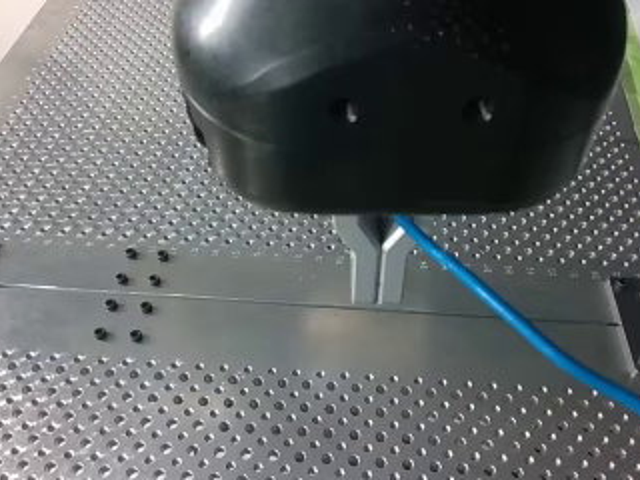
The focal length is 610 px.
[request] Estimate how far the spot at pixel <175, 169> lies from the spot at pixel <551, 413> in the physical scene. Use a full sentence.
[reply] The real-world distance between the spot at pixel <551, 413> and the spot at pixel <175, 169> is approximately 44.2cm.
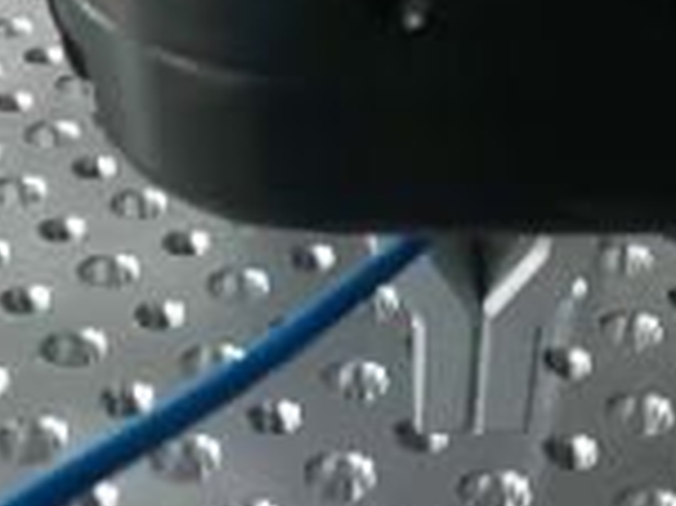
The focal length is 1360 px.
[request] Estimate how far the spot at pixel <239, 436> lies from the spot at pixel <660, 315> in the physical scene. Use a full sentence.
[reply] The real-world distance between the spot at pixel <660, 315> and the spot at pixel <239, 436> is approximately 7.1cm.
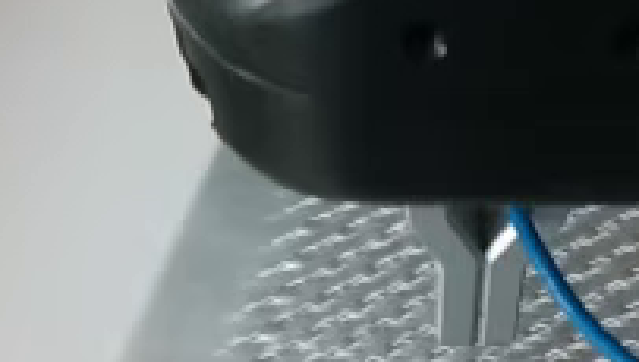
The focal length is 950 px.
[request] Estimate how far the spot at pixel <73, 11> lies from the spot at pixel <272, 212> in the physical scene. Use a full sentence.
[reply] The real-world distance between the spot at pixel <272, 212> and the spot at pixel <73, 11> is approximately 25.9cm.
